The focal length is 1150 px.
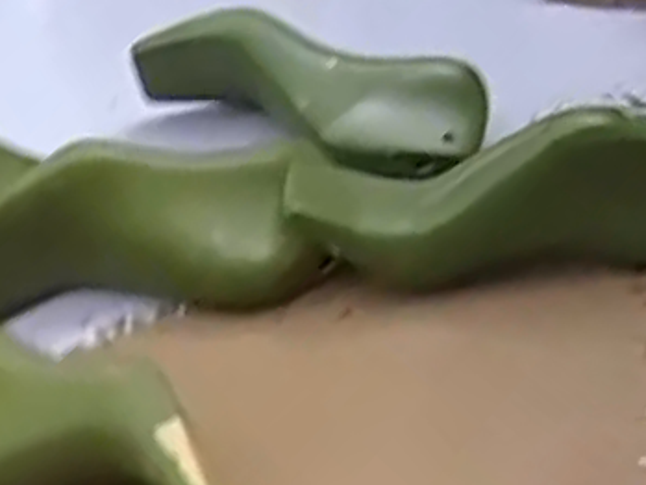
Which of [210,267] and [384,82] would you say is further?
[384,82]

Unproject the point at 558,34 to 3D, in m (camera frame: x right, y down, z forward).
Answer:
(0.190, -0.170, 0.949)

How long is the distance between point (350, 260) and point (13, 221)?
0.186 m

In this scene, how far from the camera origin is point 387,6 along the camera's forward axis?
3.690ft

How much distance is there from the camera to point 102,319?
634 mm

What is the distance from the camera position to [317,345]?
0.613 m

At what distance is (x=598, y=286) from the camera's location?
63.1cm

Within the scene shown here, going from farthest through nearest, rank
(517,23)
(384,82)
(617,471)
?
(517,23) → (384,82) → (617,471)

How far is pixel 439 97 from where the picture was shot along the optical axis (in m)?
0.733

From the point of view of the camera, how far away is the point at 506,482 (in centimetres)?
55.4

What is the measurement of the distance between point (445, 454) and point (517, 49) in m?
0.525

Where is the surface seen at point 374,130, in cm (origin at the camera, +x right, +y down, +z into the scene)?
(3.2, -7.0, 72.5)

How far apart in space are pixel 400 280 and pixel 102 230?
0.166 m

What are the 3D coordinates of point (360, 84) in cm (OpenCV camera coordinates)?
(2.3, -10.1, 73.4)

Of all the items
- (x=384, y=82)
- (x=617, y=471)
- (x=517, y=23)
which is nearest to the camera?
(x=617, y=471)

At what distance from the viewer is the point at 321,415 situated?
0.590 meters

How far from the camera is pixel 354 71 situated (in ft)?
2.424

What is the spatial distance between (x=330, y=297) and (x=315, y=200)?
54mm

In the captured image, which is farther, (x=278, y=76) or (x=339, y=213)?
(x=278, y=76)

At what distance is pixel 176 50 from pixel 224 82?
3.8 centimetres

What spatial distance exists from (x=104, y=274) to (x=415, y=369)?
18.1 centimetres

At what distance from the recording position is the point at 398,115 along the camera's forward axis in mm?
721

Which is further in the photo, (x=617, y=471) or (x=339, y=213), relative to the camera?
(x=339, y=213)
